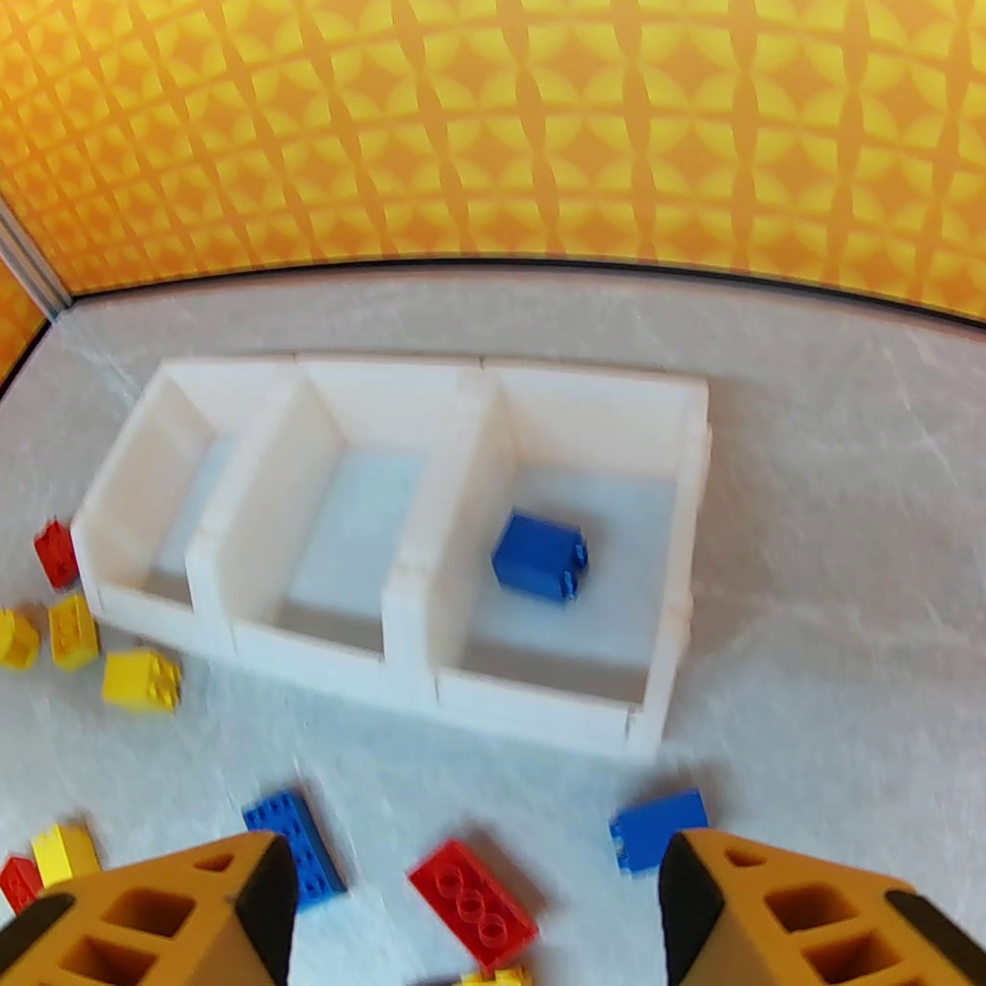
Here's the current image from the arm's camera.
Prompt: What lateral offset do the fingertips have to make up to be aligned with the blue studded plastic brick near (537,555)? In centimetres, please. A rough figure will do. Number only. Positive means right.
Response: 4

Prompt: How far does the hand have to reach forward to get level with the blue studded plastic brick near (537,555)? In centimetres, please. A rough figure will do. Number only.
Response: 23

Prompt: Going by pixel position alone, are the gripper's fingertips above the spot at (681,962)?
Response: yes

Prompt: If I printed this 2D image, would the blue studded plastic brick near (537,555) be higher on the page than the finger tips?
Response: yes

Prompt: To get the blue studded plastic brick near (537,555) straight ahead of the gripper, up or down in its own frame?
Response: down

